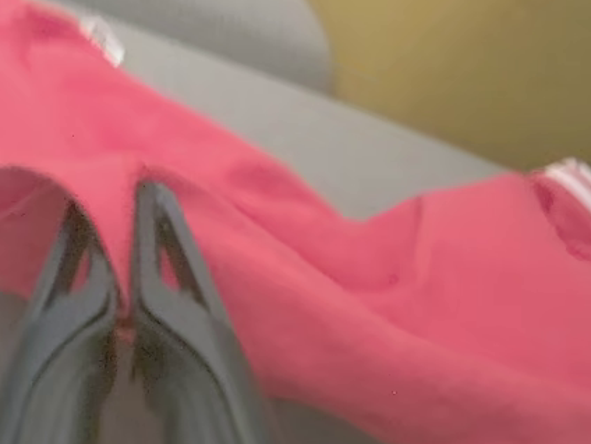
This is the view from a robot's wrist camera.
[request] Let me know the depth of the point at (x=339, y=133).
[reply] It's about 46.7 centimetres away.
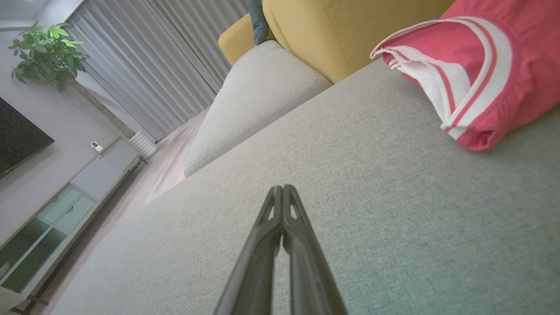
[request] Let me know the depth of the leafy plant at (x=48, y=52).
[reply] It's about 238.8 centimetres away.
